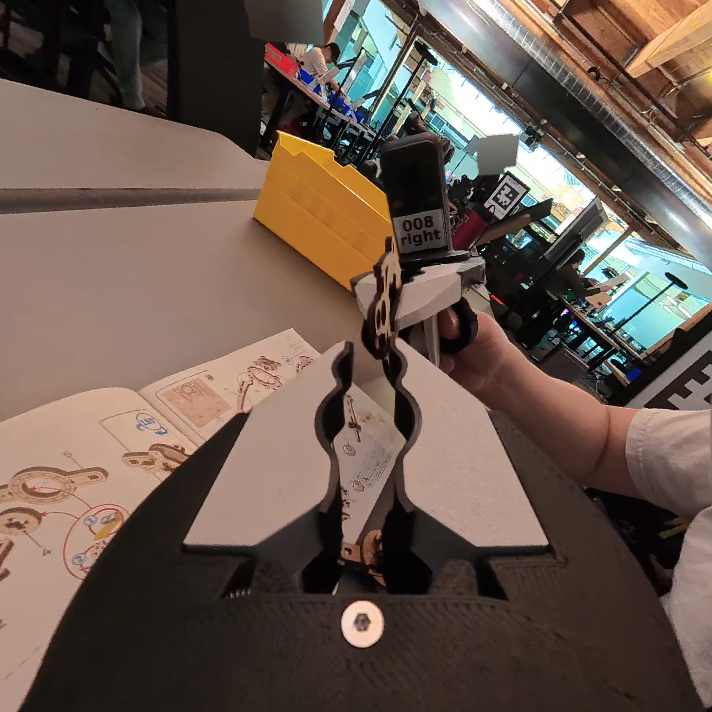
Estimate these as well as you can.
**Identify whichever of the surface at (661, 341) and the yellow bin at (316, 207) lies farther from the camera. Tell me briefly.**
The surface at (661, 341), I'd say.

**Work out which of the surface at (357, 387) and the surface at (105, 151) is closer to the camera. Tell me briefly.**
Going with the surface at (357, 387).

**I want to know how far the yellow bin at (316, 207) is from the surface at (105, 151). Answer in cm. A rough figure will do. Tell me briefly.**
21 cm

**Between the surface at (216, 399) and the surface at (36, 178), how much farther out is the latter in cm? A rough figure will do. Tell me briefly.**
7 cm farther.

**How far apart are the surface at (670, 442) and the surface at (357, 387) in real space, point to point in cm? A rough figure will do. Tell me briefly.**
Approximately 30 cm.

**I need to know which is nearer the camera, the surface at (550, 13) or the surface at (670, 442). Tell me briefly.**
The surface at (670, 442) is closer.

